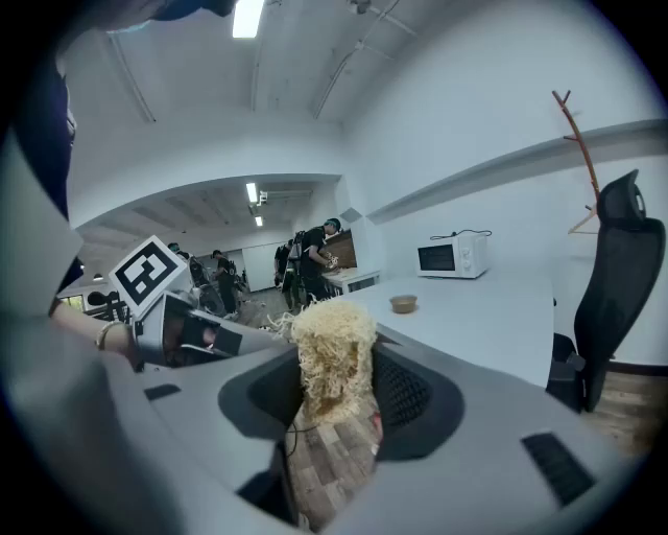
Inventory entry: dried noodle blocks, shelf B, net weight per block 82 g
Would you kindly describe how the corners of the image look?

Dark, with fisheye vignetting.

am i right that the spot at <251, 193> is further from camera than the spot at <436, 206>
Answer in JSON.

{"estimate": true}

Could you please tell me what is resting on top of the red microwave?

A black cord; the microwave is white.

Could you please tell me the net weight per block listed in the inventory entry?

82 g

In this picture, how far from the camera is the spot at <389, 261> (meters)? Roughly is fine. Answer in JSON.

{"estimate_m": 2.0}

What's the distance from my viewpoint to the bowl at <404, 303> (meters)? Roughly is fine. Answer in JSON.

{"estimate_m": 0.6}

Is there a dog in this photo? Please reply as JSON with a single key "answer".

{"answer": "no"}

